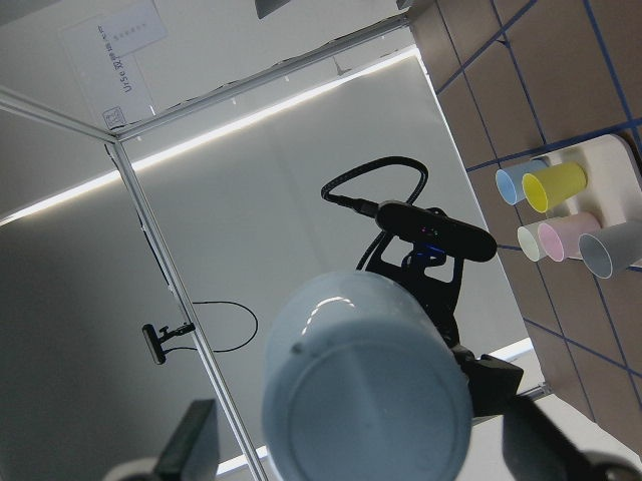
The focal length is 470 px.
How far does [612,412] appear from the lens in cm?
106.5

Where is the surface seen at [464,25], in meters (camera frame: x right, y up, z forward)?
(0.313, 0.476, 1.029)

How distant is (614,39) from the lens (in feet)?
2.064

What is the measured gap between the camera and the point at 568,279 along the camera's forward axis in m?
1.025

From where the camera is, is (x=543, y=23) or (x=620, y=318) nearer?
(x=543, y=23)

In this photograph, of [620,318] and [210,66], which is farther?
[210,66]

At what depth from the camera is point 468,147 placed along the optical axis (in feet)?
4.222

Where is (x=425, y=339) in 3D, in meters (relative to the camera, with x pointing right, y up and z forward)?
(0.029, -0.027, 0.130)

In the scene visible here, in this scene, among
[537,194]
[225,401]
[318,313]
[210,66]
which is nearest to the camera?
[318,313]

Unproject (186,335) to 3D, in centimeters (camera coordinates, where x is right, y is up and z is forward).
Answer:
(-44.5, -30.8, 151.6)

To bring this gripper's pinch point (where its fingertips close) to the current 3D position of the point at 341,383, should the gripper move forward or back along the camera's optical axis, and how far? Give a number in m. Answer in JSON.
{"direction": "back", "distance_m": 0.025}

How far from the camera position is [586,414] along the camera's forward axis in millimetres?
1214

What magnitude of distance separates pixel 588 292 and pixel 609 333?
0.090m

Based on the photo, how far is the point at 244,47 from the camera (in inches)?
101.59

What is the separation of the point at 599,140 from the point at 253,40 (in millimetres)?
2224

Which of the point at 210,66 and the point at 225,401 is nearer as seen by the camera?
the point at 225,401

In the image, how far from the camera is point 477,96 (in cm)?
110.7

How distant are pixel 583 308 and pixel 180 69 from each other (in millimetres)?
2367

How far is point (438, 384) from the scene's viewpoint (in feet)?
0.427

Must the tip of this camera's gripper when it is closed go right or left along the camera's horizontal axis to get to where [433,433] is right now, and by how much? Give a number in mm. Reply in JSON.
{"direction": "right", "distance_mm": 21}

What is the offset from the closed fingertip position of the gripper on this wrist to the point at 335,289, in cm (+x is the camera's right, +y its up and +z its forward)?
(-0.7, 4.0, 0.6)

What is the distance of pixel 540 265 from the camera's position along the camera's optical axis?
1136mm

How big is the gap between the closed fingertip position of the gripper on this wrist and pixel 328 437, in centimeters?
2.4

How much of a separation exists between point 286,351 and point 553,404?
1550 millimetres

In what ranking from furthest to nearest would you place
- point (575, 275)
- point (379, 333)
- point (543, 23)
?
point (575, 275) > point (543, 23) > point (379, 333)

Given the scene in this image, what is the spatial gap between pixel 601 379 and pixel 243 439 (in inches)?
40.88

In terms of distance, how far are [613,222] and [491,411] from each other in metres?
0.692
